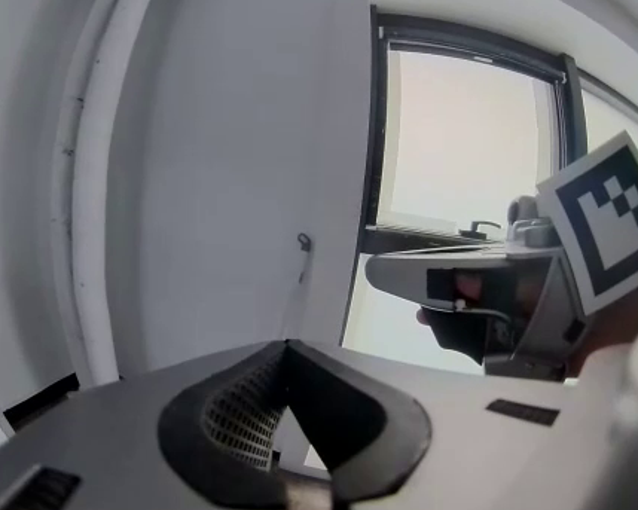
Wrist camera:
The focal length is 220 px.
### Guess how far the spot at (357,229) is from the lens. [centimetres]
It's 49.4 cm away.

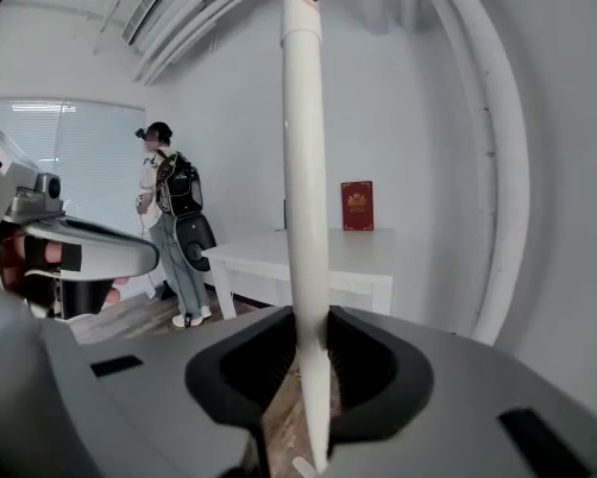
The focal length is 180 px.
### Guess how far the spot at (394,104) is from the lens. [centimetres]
It's 73.4 cm away.

